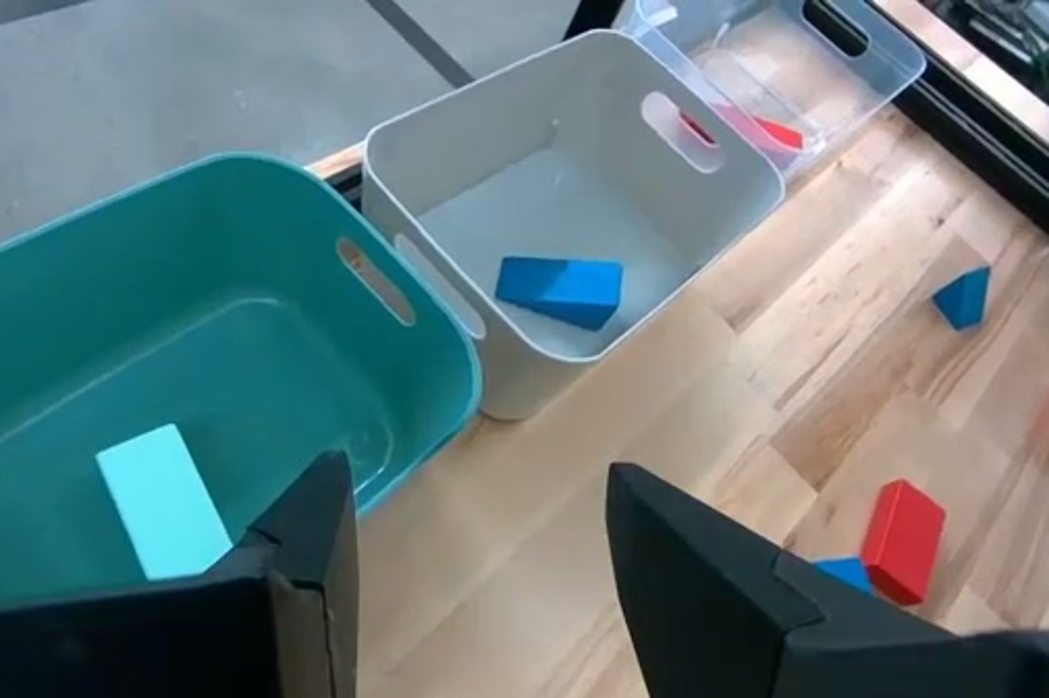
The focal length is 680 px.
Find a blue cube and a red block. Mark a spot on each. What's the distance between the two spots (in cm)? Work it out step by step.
Blue cube: at (566, 289), depth ≈ 35.9 cm
Red block: at (904, 537), depth ≈ 34.7 cm
Offset across the image ≈ 21.8 cm
Depth offset = 35.9 − 34.7 = 1.2 cm
Total distance = √(offset across the image² + depth offset²) = √(21.8² + 1.2²) = 21.8 cm
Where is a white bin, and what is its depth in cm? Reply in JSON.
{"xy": [547, 165], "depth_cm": 41.4}
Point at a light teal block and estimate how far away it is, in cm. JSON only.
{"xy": [156, 487], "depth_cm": 24.2}
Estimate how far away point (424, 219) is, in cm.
37.3
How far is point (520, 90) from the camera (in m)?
0.350
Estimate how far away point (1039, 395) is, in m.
0.450
